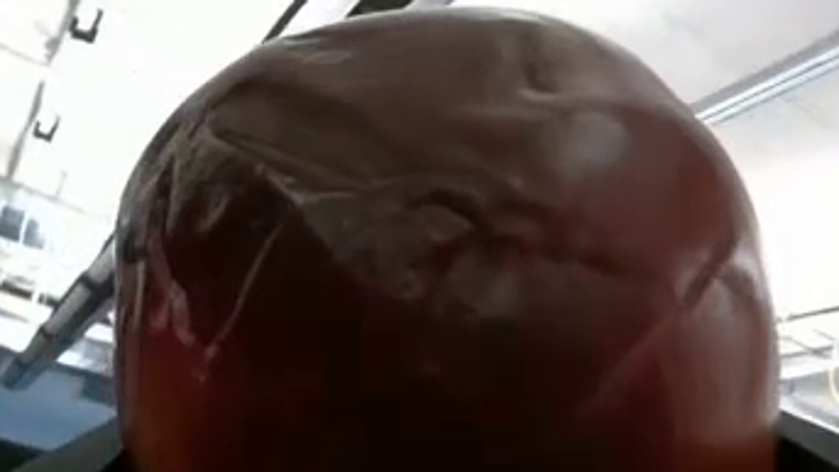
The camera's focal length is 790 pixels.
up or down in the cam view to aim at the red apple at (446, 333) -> Up
